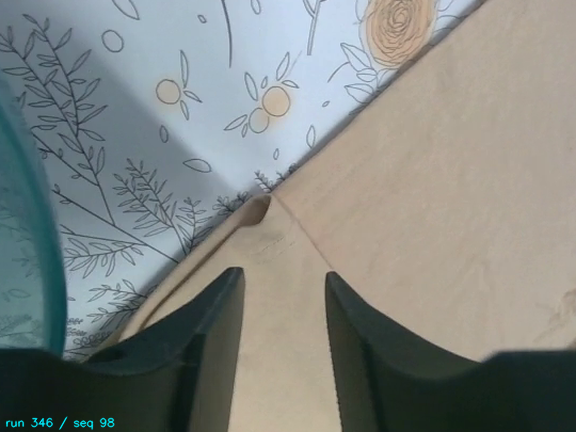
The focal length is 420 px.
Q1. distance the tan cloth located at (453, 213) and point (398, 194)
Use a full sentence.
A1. In the real scene, the tan cloth located at (453, 213) and point (398, 194) are separated by 0.060 meters, point to point.

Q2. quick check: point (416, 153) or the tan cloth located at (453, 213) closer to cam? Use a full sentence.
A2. Comparing point (416, 153) with the tan cloth located at (453, 213), the nearer to the camera is point (416, 153).

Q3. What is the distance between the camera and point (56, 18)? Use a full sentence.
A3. The camera depth at point (56, 18) is 0.115 meters.

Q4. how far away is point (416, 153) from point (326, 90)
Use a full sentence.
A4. distance from point (326, 90) to point (416, 153) is roughly 0.071 meters

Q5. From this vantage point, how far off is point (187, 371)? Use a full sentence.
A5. The distance from the camera to point (187, 371) is 0.069 meters.

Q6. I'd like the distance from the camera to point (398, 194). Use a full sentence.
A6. By my estimate, point (398, 194) is 0.227 meters from the camera.

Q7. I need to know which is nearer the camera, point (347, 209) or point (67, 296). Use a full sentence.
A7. Of point (347, 209) and point (67, 296), nearest the camera position is point (67, 296).

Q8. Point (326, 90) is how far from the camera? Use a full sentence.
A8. Point (326, 90) appears at a camera distance of 0.173 meters.

